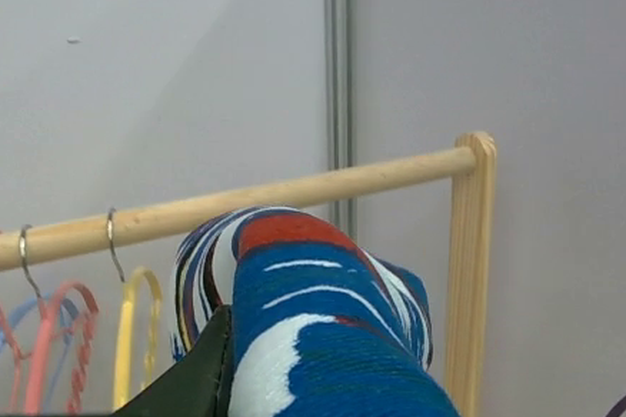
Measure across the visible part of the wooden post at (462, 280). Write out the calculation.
Real size ≈ 4.5 cm
Edge pixels: (448, 280), (488, 282)
Apparent size = sqrt((488 - 448)^2 + (282 - 280)^2) = 40 px
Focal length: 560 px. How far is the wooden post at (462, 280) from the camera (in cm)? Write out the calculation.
Depth = focal length * real size / apparent size = 560 * 4.5 / 40 = 63.0 cm
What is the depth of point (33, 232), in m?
0.420
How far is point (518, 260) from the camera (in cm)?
63.4
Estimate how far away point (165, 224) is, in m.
0.454
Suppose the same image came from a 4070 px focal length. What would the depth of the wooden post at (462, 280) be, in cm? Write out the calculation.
Depth = focal length * real size / apparent size = 4070 * 4.5 / 40 = 457.9 cm
